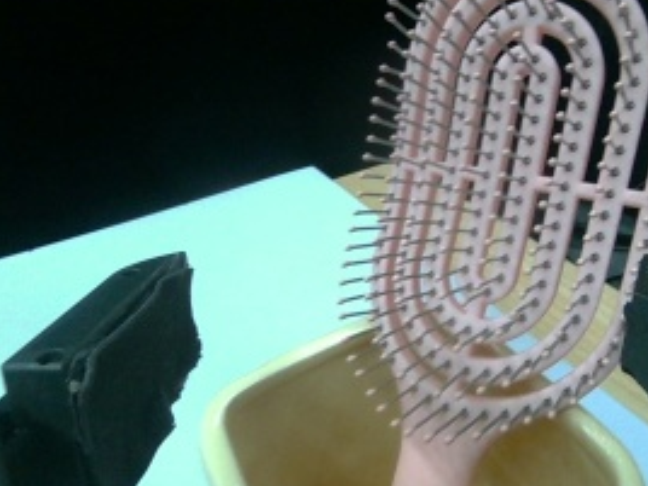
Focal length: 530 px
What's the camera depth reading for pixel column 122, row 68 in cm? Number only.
58.5

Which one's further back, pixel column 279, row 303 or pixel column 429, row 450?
pixel column 279, row 303

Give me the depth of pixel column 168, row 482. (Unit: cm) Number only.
24.1

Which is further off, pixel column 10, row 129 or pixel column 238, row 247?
pixel column 10, row 129

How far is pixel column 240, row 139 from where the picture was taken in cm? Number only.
67.6

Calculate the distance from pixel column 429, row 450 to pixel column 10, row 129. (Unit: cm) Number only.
58.1

